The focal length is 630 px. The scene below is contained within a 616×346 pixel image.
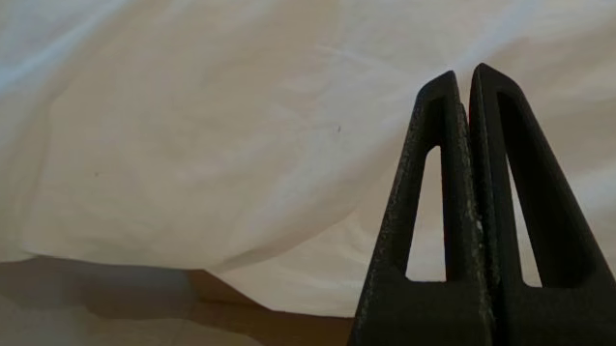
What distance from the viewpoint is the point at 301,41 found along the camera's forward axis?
46.6cm

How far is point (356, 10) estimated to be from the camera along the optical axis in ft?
1.468

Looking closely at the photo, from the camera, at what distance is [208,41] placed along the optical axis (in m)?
0.482

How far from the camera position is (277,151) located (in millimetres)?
491

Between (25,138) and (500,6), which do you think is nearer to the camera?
(500,6)

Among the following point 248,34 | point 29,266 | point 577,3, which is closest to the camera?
point 577,3

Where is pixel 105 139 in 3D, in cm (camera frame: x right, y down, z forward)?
(-15.8, -2.8, 53.2)

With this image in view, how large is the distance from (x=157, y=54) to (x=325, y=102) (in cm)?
13.6

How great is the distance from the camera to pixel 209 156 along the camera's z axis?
0.510 m

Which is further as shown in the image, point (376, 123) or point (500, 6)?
point (376, 123)

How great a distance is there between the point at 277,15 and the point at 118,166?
0.184 m

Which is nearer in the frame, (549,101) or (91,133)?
(549,101)

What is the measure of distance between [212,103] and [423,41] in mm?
171

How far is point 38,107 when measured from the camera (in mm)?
541

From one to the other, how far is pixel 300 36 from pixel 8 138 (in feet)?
0.892

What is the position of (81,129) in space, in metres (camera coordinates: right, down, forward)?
(-0.178, -0.037, 0.536)

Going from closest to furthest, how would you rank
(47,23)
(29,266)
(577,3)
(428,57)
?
1. (577,3)
2. (428,57)
3. (47,23)
4. (29,266)

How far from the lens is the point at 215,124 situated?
1.640ft

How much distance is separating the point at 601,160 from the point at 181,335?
2.178 feet

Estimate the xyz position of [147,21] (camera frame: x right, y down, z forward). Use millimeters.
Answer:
(-119, -116, 491)

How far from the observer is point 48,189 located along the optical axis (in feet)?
1.917

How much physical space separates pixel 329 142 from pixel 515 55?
0.151 metres

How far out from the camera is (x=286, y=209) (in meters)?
0.507
